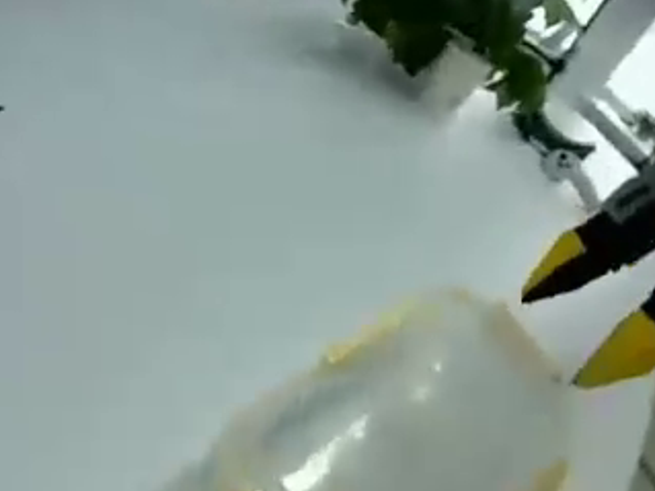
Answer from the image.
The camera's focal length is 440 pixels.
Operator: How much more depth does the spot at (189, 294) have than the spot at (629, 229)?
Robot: 4.6 centimeters
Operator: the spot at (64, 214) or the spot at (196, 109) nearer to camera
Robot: The spot at (64, 214)
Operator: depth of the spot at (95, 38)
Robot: 44.7 centimeters
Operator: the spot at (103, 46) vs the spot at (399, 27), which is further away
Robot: The spot at (399, 27)
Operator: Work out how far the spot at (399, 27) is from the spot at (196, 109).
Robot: 35.7 centimeters
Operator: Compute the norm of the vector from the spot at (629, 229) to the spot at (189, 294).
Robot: 25.7 centimeters
